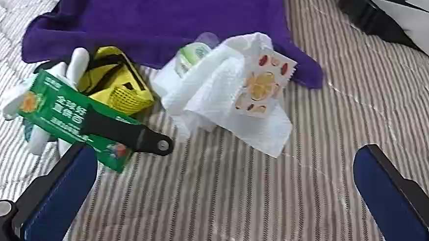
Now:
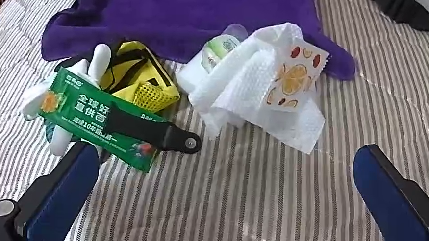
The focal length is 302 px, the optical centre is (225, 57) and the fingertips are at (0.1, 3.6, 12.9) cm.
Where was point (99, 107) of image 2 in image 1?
[76, 108]
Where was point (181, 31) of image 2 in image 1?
[158, 38]
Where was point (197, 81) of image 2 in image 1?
[171, 86]
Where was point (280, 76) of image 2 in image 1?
[249, 82]
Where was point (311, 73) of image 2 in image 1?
[279, 80]
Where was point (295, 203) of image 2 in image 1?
[263, 204]
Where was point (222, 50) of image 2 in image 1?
[194, 57]
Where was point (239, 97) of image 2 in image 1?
[209, 102]
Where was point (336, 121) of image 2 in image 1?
[303, 127]
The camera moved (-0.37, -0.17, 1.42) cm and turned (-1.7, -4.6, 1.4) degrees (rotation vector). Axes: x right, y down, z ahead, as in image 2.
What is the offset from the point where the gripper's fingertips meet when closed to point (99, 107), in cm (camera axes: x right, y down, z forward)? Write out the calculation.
Match in image 1: (76, 108)
Lens distortion: too large to triangulate
Estimated depth ≈ 27.1 cm
Right of the camera ≈ -12.2 cm
Down from the camera ≈ 4.7 cm
From the fingertips = (right, down, depth) − fingertips = (-12.2, 4.7, 27.1) − (0.1, 3.6, 12.9) = (-12.3, 1.1, 14.2) cm
If I closed now, would that point be between the fingertips? no
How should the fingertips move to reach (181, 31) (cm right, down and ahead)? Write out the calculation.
Match in image 1: (158, 38)
Lens distortion: small
Corrected for the turn = (158, 38) rotated by (1.7, 4.6, -1.4) degrees = (182, 31)
Parallax in x = 182 − 181 = 1 px, too small to triangulate
Estimated depth ≈ 33.7 cm
Right of the camera = (x − centre x) × depth ÷ focal length = (181 − 225) × 33.7 ÷ 302 = -4.9 cm
Down from the camera = (y − centre y) × depth ÷ focal length = (31 − 57) × 33.7 ÷ 302 = -2.9 cm
From the fingertips = (right, down, depth) − fingertips = (-4.9, -2.9, 33.7) − (0.1, 3.6, 12.9) = (-5.0, -6.5, 20.8) cm
If I closed now, would that point be between the fingertips? no
